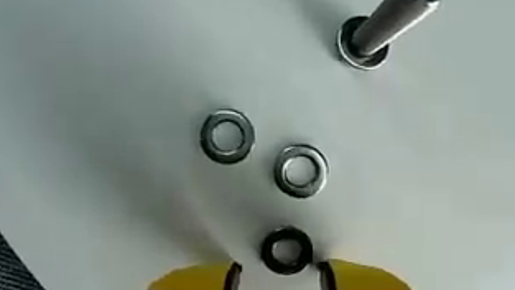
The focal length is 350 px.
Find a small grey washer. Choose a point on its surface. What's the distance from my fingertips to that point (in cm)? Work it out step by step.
Where the fingertips would meet: at (297, 252), depth: about 12.8 cm
Small grey washer: at (293, 154), depth: about 12.3 cm
Forward = object depth - fingertip depth = 12.3 - 12.8 = -0.5 cm
Right of the fingertips: about -0.2 cm
Down from the fingertips: about -4.0 cm
Distance = sqrt(forward^2 + right^2 + down^2) = sqrt((-0.5)^2 + (-0.2)^2 + (-4.0)^2) = 4.0 cm
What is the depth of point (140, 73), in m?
0.125
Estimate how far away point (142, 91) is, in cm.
12.5
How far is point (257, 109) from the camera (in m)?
0.125
